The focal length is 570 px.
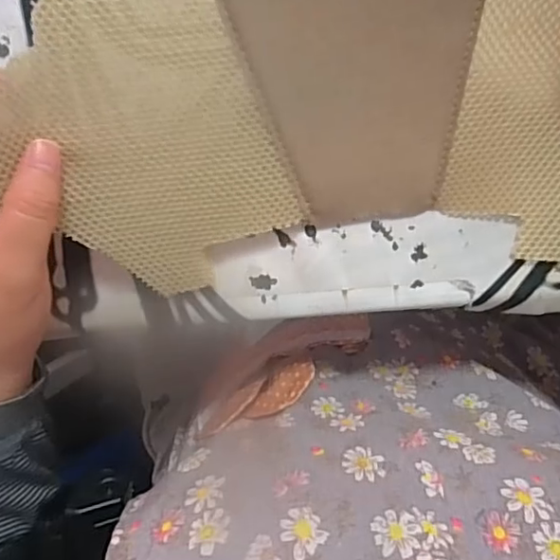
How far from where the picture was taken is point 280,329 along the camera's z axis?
445mm

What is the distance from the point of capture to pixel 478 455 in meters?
0.274

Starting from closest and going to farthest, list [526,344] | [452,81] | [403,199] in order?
[452,81] < [403,199] < [526,344]

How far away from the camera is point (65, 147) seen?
25.1 cm

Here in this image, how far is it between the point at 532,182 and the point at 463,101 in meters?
0.055

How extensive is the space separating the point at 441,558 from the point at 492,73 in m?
0.201

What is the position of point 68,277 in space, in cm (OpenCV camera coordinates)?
(-11.2, -0.3, 30.8)

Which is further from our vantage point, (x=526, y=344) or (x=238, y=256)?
(x=526, y=344)

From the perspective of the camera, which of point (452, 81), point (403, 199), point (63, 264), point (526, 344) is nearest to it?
point (452, 81)

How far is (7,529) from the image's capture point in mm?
298

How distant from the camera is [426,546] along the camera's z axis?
227mm

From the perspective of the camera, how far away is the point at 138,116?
0.814 ft

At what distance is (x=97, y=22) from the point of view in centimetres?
22.5

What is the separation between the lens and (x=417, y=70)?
24.7cm

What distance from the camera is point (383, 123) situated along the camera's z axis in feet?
0.849

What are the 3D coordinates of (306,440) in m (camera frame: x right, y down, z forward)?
(0.014, 0.079, 0.291)

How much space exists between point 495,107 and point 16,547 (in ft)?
1.044

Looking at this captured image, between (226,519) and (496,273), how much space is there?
171 millimetres

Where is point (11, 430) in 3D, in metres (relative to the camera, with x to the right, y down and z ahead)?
(-0.128, 0.071, 0.286)

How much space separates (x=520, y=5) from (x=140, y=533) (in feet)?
0.915

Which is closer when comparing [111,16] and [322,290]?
[111,16]

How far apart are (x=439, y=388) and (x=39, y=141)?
0.255 m

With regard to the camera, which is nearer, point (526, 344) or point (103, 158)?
point (103, 158)
